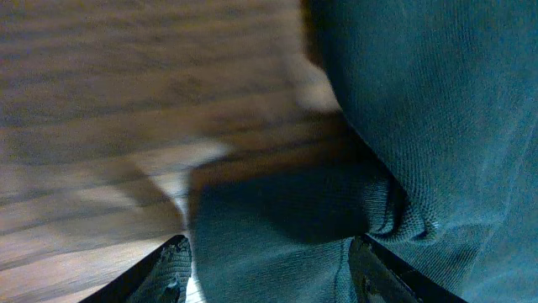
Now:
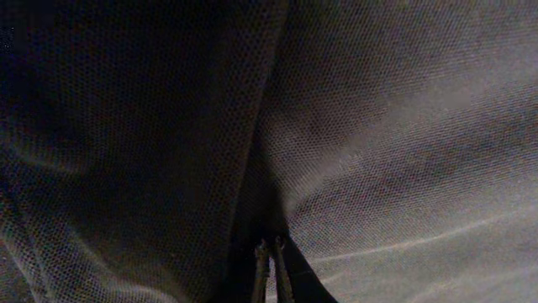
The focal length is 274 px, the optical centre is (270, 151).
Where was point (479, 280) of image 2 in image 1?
out of view
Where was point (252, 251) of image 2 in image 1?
on the gripper
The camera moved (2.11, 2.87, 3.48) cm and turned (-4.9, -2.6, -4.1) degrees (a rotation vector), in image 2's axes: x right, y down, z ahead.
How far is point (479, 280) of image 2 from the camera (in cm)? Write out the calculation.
Same point in image 1: out of view, so can't triangulate
Estimated depth ~ 15.2 cm
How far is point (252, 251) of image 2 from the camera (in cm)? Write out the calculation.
Same point in image 1: it moves with the camera, so can't triangulate
Estimated depth ~ 8.2 cm
